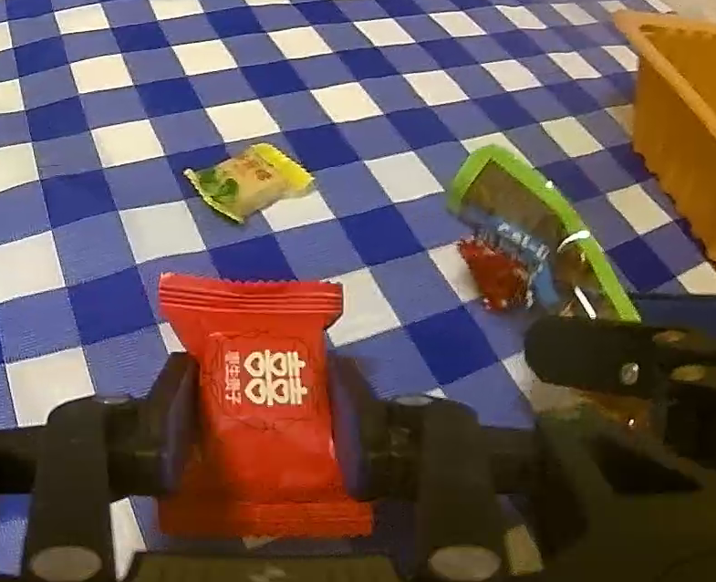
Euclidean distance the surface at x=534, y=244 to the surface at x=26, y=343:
16.7 centimeters
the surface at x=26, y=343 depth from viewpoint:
21.3 centimeters
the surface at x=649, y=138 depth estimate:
33.0 centimeters
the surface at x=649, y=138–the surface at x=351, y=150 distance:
16.1 centimeters
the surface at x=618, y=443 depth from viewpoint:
9.0 centimeters
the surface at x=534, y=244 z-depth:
19.0 centimeters
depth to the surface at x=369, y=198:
28.7 centimeters
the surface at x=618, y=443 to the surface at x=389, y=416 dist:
4.0 centimeters
